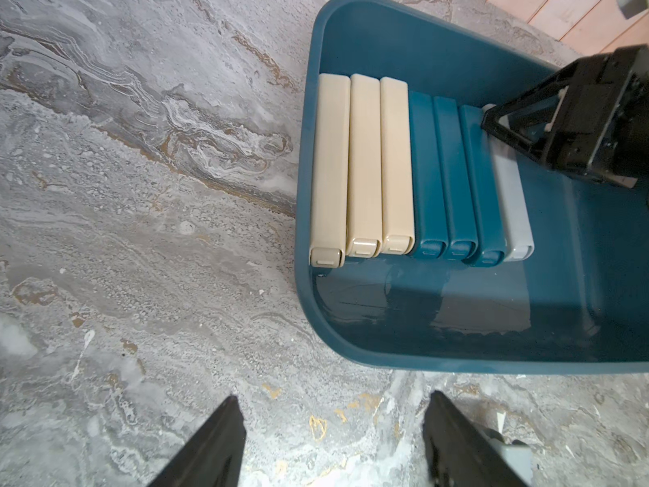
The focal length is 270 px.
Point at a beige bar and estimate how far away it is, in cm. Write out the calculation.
Pixel: (332, 120)
Edge pixels: (326, 267), (333, 74)
Span in the image = √((333 - 326)² + (267 - 74)²) = 193 px
Real span ≈ 14.0 cm
Distance from the camera = focal length · real span / span in the image = 270 · 14.0 / 193 = 19.6 cm
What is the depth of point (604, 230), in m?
0.287
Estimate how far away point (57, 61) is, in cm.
19.8
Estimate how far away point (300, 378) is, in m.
0.200
